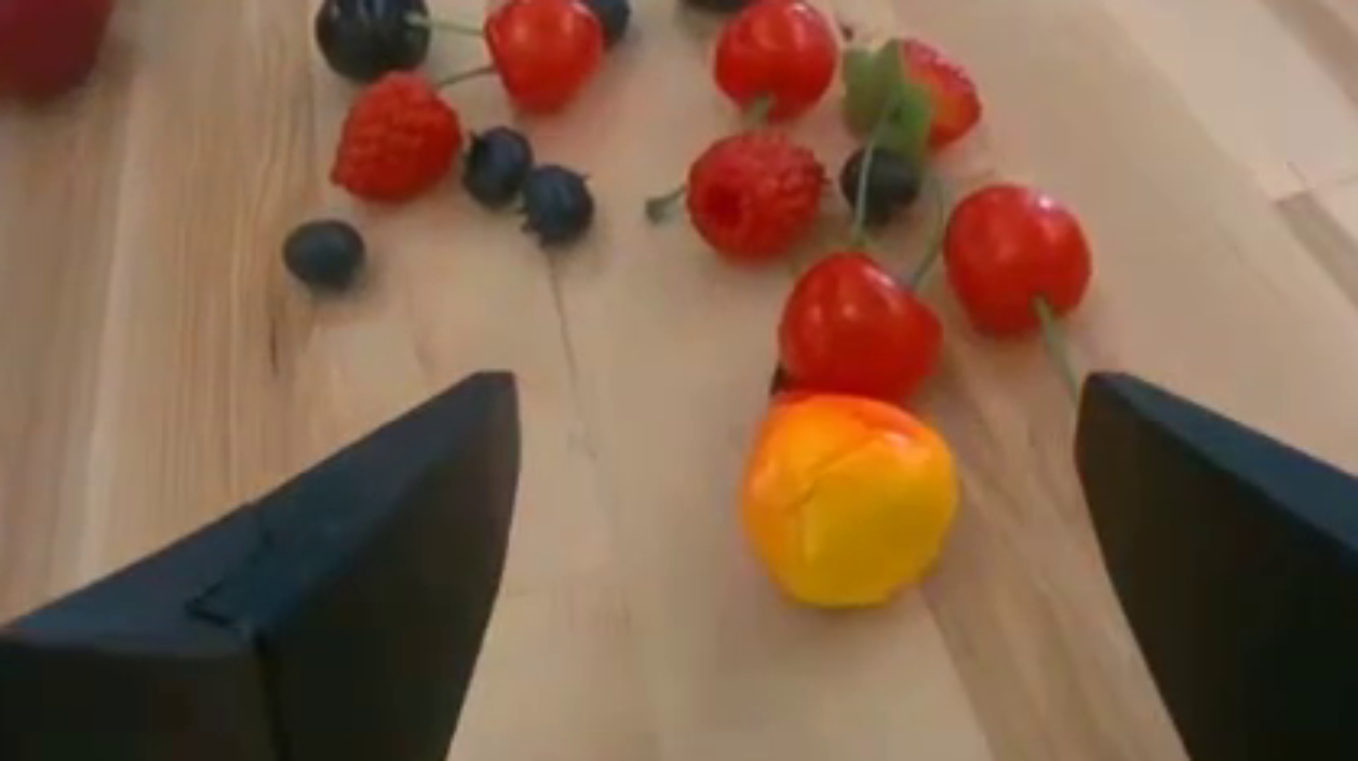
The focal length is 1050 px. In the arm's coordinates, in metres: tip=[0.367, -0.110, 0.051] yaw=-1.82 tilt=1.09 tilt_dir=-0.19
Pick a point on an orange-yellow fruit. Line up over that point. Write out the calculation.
Orange-yellow fruit: at (850, 493)
Going straight down, the gripper lands at: (838, 592)
Error right in the image ≈ 0.003 m
Error up in the image ≈ 0.010 m
Image right, in the arm's axes = (cos(yaw), sin(yaw)) = (cos(-1.82), sin(-1.82)) = (-0.247, -0.969)
Image up, in the arm's axes = (-sin(yaw), cos(yaw)) = (0.969, -0.247)
Move = error right × image right + error up × image up = 0.003 × (-0.247, -0.969) + 0.010 × (0.969, -0.247) = (0.009, -0.005) m
Target = tip + move = (0.367, -0.110) + (0.009, -0.005) = (0.376, -0.115) m
Length of the move = √(0.009² + (-0.005)²) = 0.010 m
Lined up already (within 0.02 m)? 0.010 < 0.02, so yes
